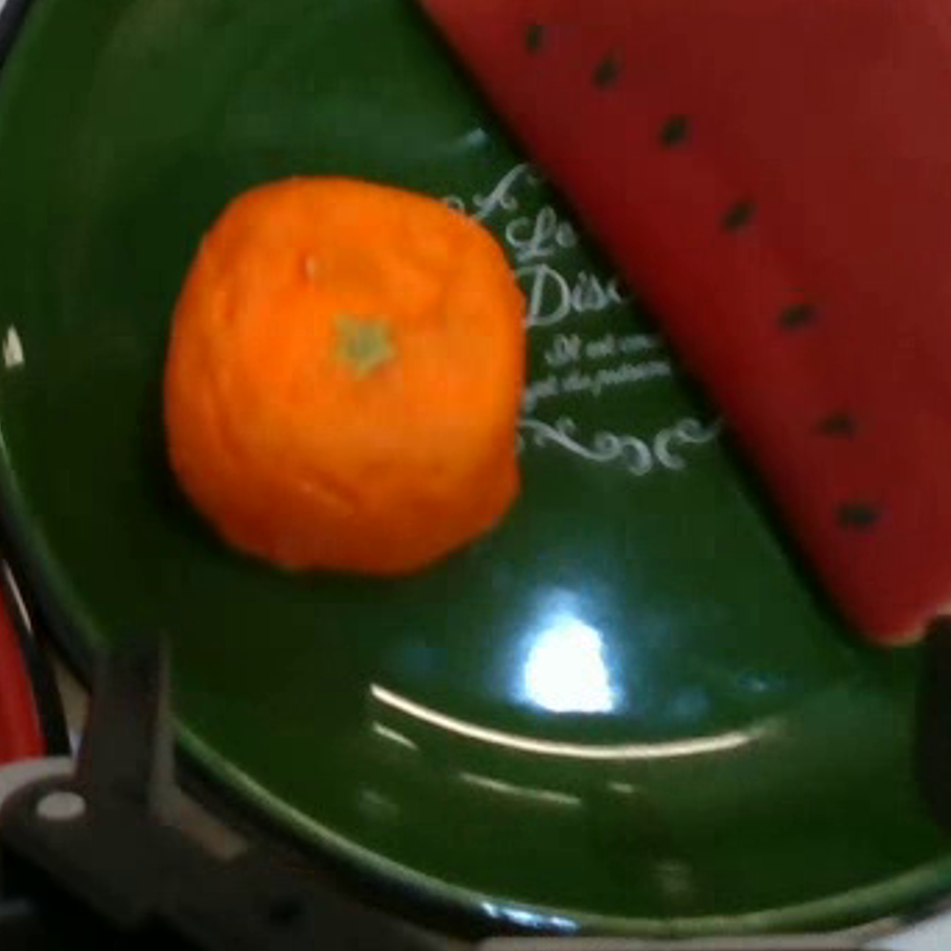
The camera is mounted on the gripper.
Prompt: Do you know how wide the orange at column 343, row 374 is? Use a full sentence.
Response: The physical width of the orange at column 343, row 374 comes out to 0.056 metres.

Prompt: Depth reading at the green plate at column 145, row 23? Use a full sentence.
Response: From the look of it, the green plate at column 145, row 23 is 0.315 metres from the camera.

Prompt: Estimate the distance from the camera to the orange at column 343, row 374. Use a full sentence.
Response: The camera is separated from the orange at column 343, row 374 by 0.255 metres.

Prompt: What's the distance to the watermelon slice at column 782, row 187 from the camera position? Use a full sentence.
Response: The watermelon slice at column 782, row 187 has a depth from the camera of 0.285 metres.

